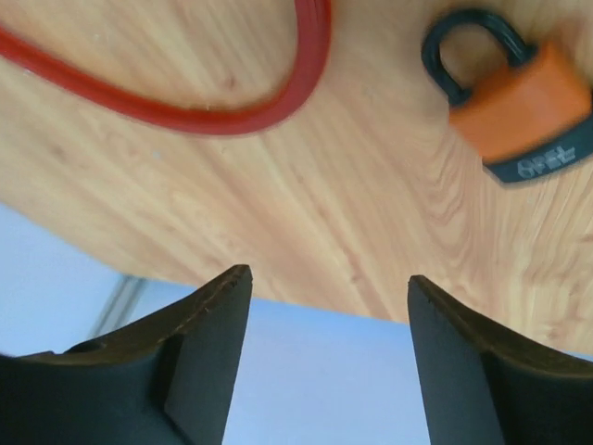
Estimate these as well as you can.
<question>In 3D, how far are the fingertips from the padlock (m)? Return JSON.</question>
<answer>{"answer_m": 0.089}</answer>
